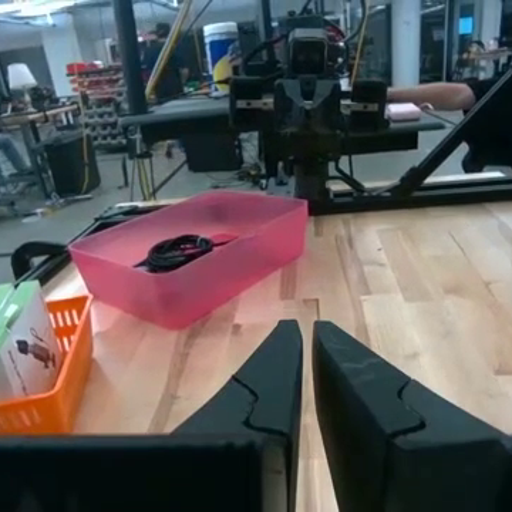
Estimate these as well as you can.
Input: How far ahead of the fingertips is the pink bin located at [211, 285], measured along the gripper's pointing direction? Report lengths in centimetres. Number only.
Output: 33.9
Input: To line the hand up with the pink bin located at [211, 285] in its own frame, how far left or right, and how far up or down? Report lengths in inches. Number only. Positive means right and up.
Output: -2.6, -5.2
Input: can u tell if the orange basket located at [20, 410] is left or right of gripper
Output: left
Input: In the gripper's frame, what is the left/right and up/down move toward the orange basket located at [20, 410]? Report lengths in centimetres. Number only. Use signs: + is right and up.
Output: -18.0, -15.1
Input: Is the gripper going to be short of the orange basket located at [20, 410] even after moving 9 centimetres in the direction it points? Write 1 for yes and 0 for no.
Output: 1
